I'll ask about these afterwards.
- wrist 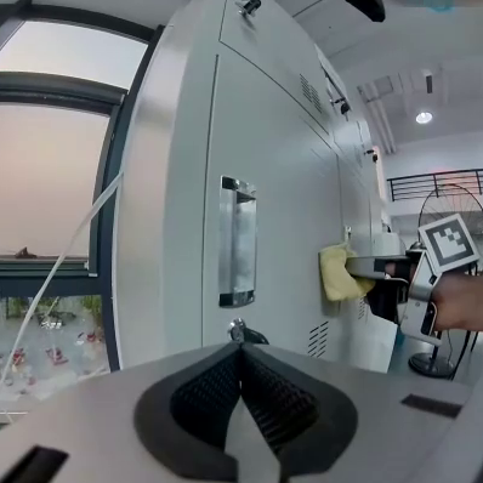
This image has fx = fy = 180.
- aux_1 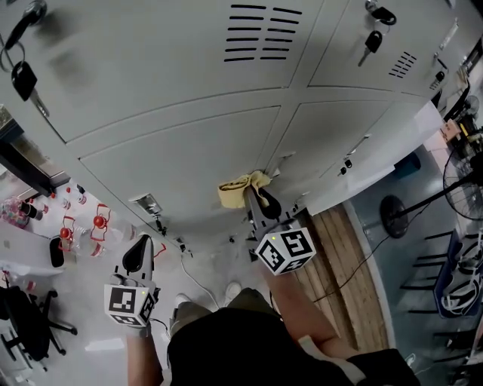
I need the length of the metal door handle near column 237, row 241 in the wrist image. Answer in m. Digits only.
0.109
